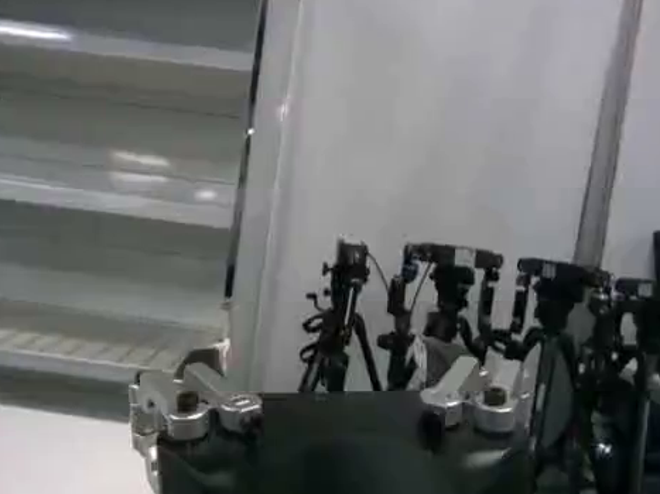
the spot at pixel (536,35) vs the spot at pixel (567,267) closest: spot at pixel (567,267)
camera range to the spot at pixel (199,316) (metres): 1.4
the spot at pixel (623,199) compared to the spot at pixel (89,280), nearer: spot at pixel (89,280)
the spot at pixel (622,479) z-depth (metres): 1.1
